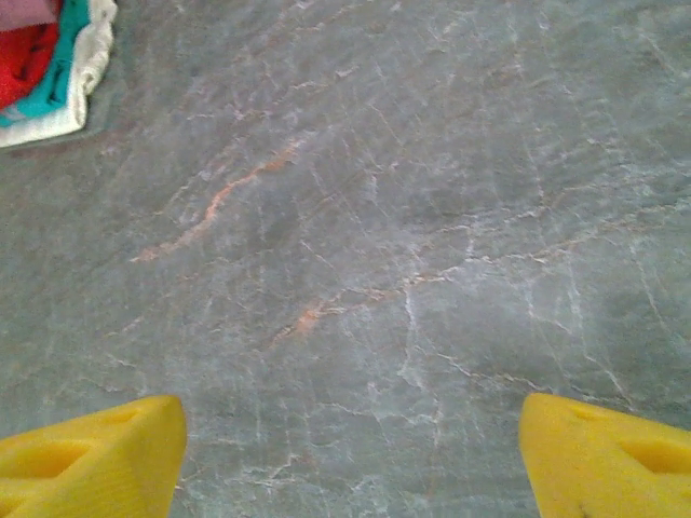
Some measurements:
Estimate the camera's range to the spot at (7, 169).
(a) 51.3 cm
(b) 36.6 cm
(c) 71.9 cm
a

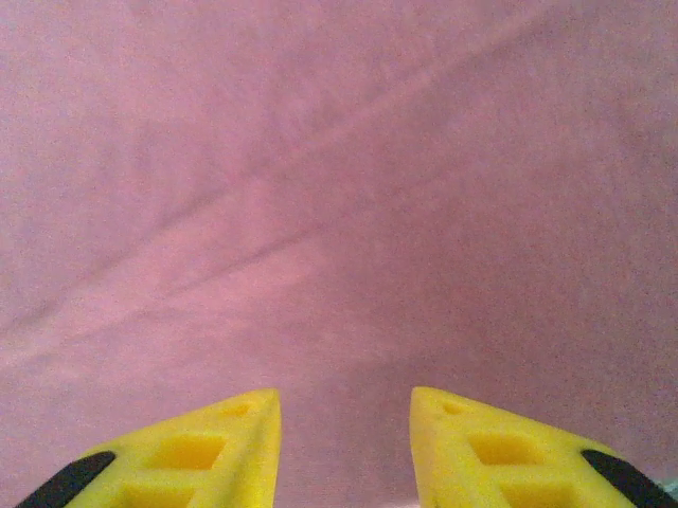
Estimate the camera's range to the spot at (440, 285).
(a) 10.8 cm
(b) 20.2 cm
a

